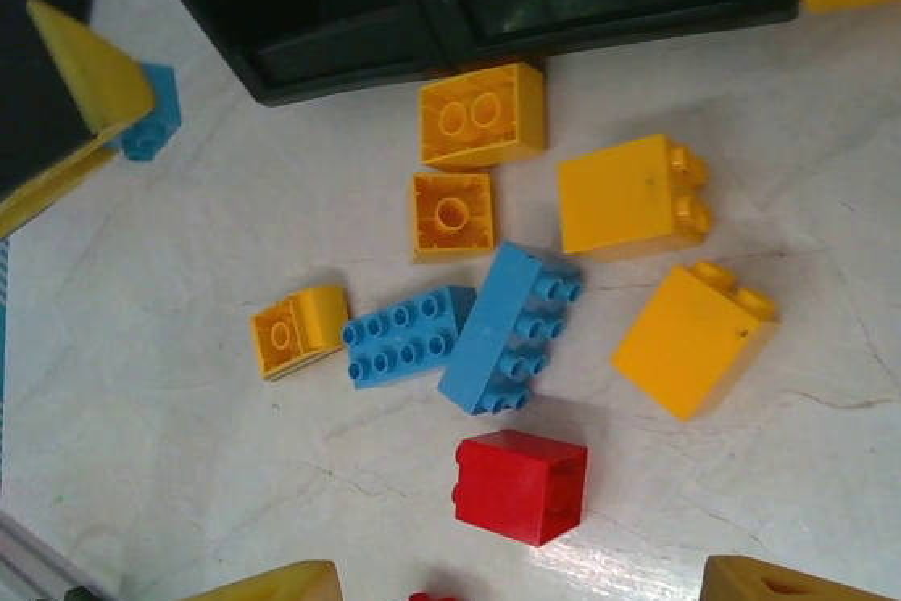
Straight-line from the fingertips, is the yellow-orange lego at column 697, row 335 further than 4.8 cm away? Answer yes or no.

Yes.

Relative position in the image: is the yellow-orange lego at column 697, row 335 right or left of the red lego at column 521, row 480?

Right.

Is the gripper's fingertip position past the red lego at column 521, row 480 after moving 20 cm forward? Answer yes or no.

Yes.

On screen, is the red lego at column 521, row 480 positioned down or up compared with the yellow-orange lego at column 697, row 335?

Down.

